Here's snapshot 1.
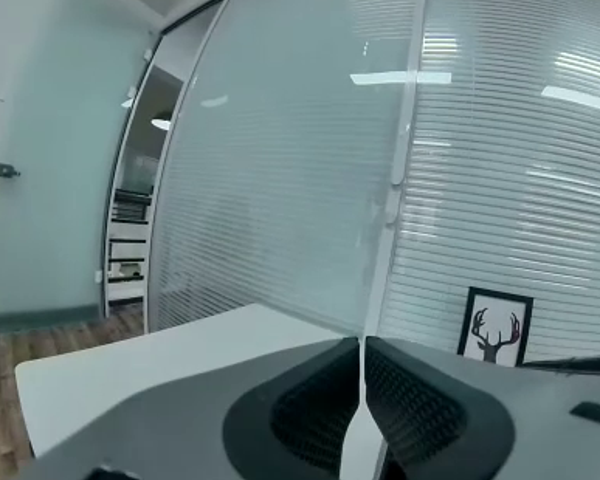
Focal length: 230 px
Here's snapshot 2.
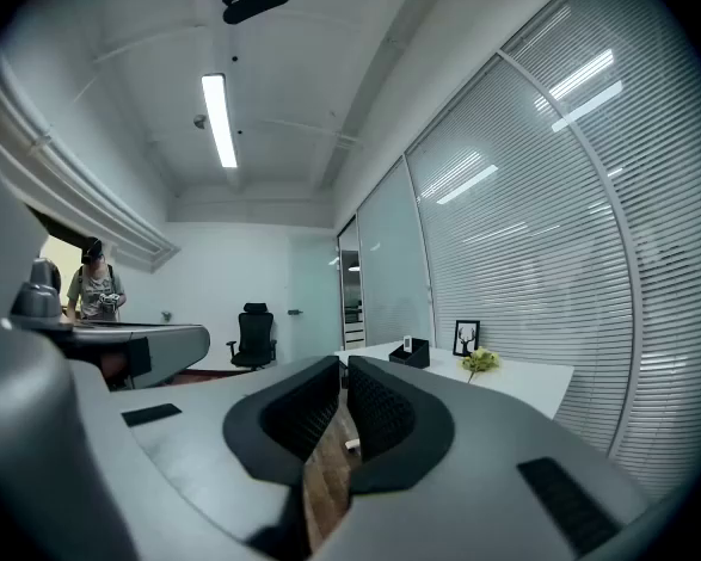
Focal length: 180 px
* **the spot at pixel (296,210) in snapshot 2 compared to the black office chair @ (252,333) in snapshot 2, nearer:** The black office chair @ (252,333) in snapshot 2.
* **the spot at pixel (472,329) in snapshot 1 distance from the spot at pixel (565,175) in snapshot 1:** 447 millimeters.
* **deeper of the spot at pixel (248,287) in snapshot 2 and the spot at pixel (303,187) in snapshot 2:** The spot at pixel (303,187) in snapshot 2.
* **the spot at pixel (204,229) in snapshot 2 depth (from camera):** 2474 millimeters.
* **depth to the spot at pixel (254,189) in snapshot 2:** 2895 millimeters.
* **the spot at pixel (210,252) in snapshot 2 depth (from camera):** 2482 millimeters.
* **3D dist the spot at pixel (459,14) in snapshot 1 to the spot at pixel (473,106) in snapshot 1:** 355 millimeters.
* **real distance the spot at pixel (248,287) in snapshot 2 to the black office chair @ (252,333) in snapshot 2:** 738 millimeters.
